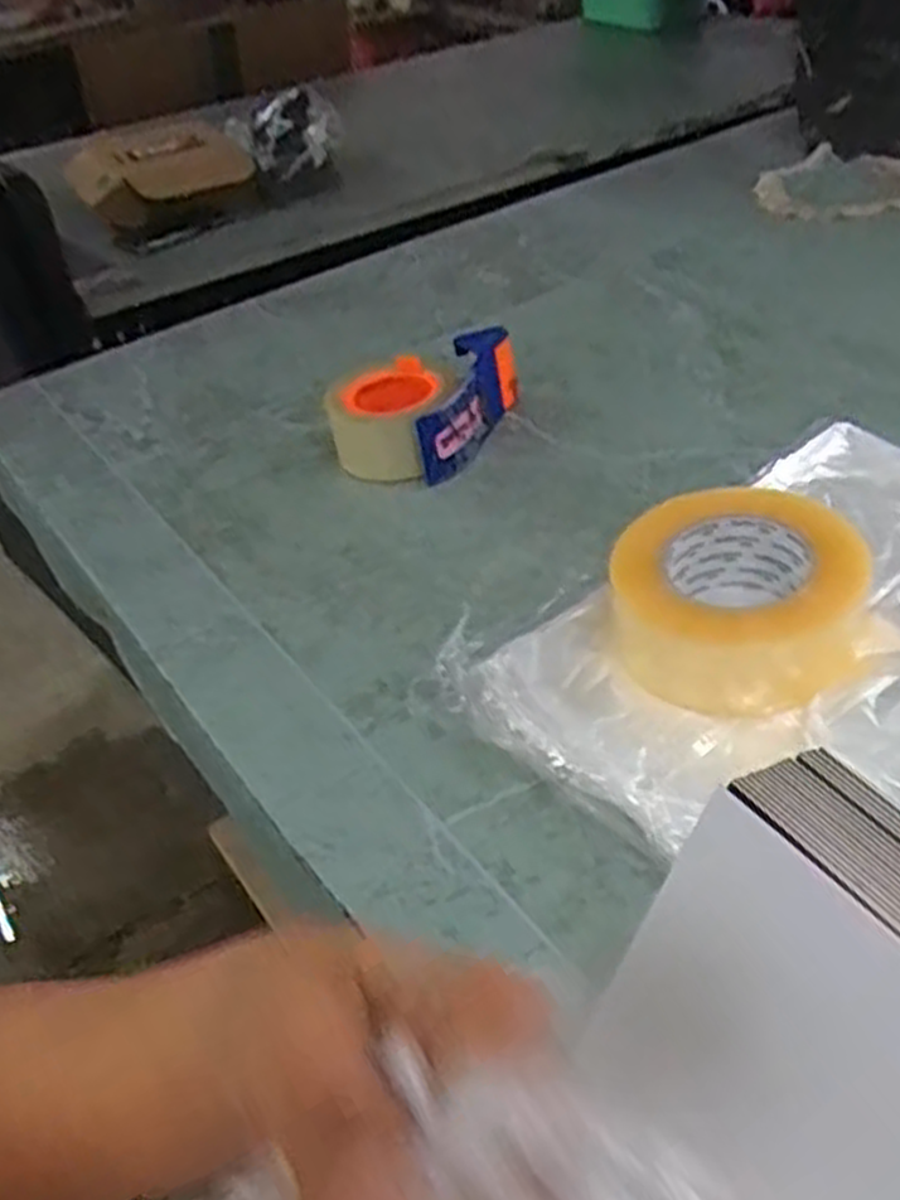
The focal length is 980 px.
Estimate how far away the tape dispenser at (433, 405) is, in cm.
74.8
